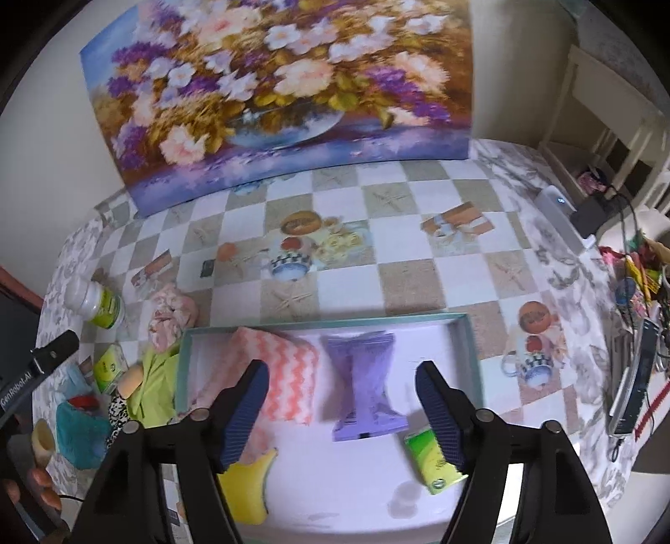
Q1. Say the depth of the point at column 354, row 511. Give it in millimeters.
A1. Approximately 180 millimeters.

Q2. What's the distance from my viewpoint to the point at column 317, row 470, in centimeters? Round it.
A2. Approximately 20 centimeters.

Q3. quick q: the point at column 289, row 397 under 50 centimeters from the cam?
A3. Yep.

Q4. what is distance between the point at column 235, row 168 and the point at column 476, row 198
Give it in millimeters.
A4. Approximately 357 millimeters.

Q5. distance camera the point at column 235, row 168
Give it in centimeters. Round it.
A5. Approximately 34 centimeters.

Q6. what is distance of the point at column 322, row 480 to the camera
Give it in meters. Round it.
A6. Approximately 0.20 meters.

